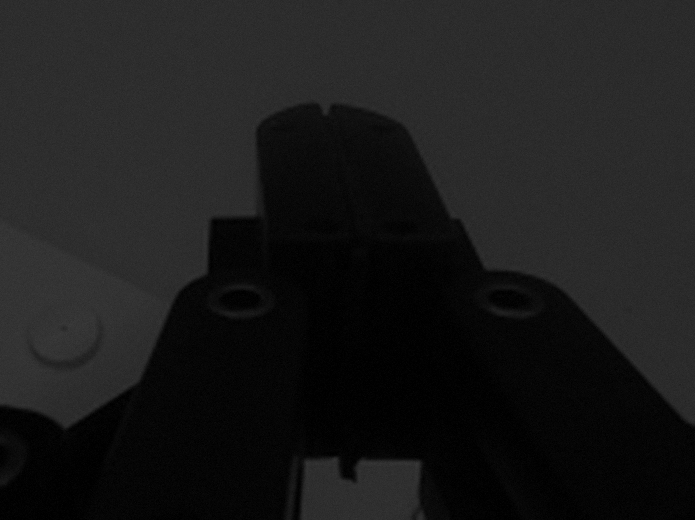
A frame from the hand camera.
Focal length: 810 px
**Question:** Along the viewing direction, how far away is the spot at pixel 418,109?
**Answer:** 246 millimeters

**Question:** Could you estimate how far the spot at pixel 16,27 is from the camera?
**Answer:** 248 millimeters

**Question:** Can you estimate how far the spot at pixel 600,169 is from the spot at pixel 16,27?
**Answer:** 187 millimeters

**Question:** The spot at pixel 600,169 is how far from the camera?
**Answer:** 241 millimeters

